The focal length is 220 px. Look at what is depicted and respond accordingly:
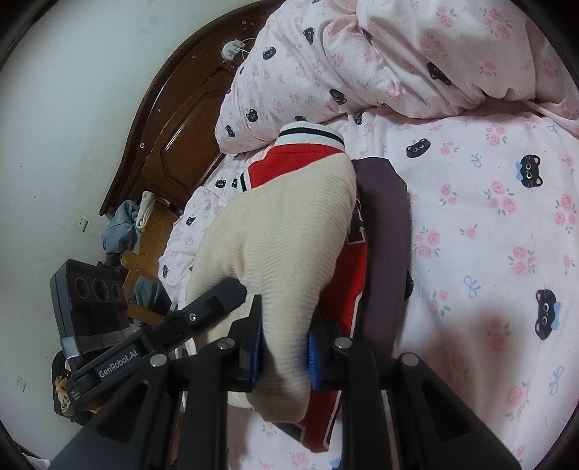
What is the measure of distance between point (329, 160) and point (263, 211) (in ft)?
0.16

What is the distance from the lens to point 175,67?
0.77 meters

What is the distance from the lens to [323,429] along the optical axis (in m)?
0.09

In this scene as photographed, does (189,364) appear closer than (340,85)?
Yes

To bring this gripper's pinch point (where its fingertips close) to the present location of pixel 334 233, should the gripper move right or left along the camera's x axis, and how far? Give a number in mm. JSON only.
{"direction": "right", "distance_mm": 22}

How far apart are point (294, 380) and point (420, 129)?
0.28 meters

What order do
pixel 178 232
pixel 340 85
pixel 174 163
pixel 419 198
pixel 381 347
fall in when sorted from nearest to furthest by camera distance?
pixel 381 347 → pixel 419 198 → pixel 340 85 → pixel 178 232 → pixel 174 163

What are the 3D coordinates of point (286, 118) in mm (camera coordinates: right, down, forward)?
(5, -243, 385)

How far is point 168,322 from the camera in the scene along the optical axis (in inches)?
4.54

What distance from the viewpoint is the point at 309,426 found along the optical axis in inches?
3.70

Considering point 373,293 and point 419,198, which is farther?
point 419,198

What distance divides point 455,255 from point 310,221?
128 millimetres

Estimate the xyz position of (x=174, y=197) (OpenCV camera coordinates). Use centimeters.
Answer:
(-55.5, -23.2, 102.3)

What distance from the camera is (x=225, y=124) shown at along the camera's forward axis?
485 millimetres

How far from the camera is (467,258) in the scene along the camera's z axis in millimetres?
128

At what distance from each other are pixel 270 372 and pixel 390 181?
16.8cm

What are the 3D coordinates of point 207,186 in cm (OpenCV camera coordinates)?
(-21.7, -16.4, 59.5)

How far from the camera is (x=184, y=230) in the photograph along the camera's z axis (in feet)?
1.72

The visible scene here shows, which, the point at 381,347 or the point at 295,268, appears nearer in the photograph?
the point at 295,268

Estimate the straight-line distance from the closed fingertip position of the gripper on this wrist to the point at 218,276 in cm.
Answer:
4.9

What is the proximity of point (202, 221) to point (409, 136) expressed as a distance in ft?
1.51

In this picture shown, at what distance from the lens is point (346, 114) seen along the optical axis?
1.057 ft

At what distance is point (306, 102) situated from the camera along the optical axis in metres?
0.32

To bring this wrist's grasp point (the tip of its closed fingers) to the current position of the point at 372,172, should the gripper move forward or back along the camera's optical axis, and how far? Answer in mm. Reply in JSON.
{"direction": "forward", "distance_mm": 40}

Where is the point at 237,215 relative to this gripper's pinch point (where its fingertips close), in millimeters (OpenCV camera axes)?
(-32, -55, 16)

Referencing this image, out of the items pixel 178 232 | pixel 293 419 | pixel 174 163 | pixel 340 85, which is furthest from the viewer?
pixel 174 163

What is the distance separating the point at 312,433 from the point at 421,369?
0.08 metres
